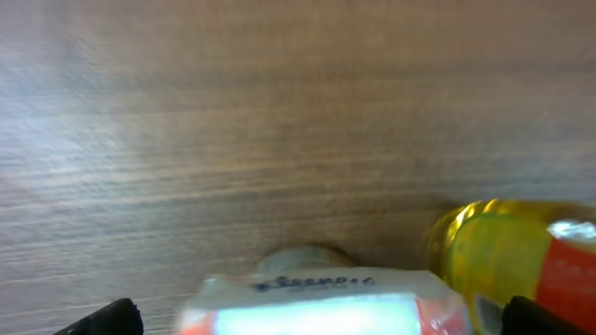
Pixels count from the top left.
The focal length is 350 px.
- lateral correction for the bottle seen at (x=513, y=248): Right.
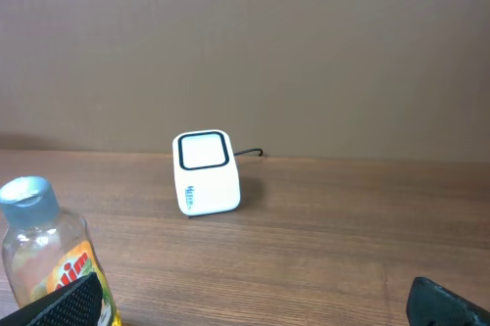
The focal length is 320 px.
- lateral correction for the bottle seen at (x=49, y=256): Left.
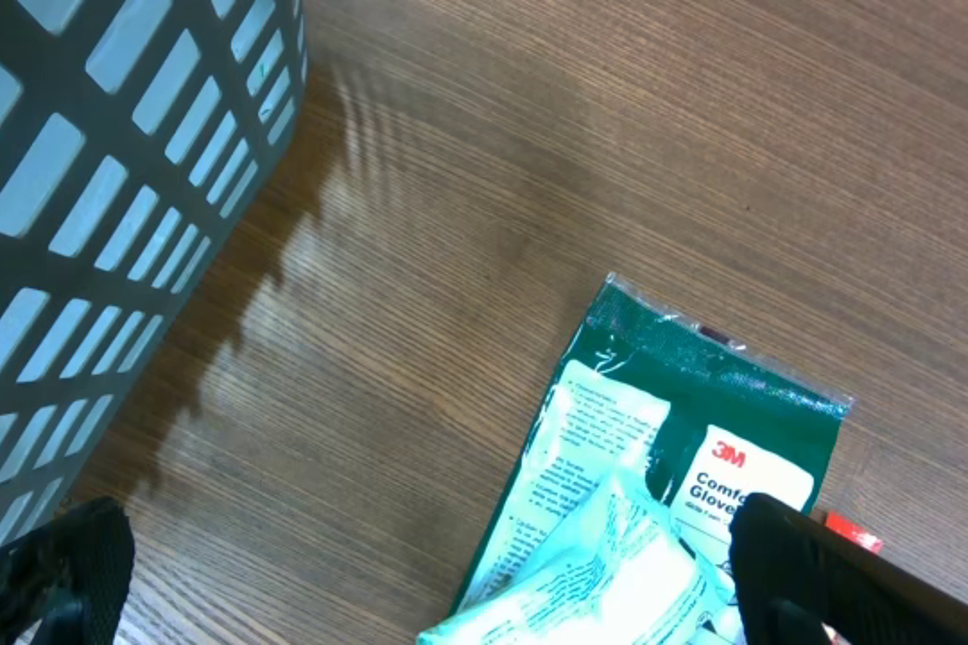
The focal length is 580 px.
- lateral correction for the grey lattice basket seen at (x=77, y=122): Left.
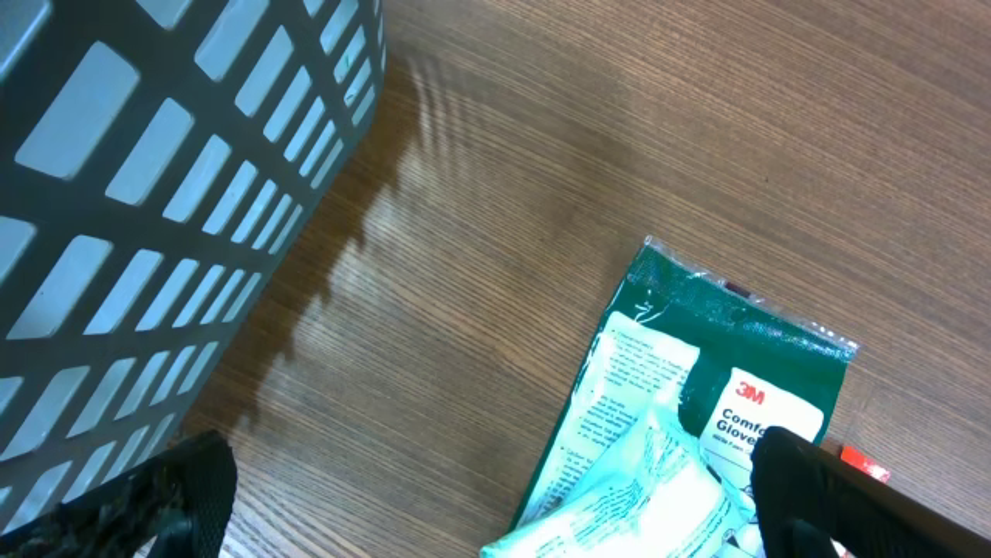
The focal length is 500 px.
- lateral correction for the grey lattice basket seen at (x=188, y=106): Left.
